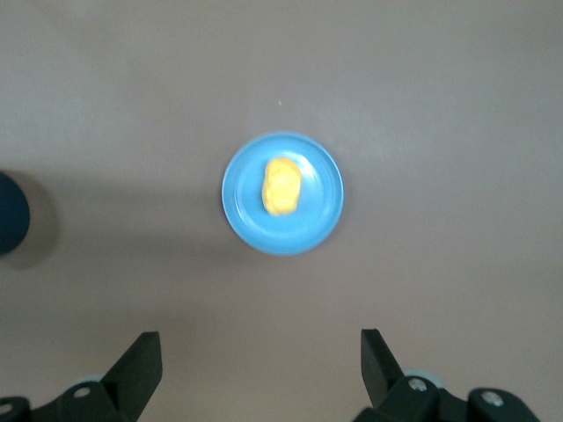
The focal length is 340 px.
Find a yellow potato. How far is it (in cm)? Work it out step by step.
Location: (282, 179)
Endpoints: (276, 214), (286, 157)
Size in the image = sqrt((286 - 276)**2 + (214 - 157)**2) = 58 px
True size ~ 9.0 cm
Depth = focal length * true size / size in the image = 340 * 9.0 / 58 = 52.8 cm
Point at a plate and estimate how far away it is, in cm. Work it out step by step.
Location: (292, 233)
Endpoints: (282, 132), (282, 254)
Size in the image = 254 - 132 = 122 px
True size ~ 19.8 cm
Depth = focal length * true size / size in the image = 340 * 19.8 / 122 = 55.2 cm
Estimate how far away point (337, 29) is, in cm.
52.9
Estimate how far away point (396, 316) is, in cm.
59.3
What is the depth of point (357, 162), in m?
0.56
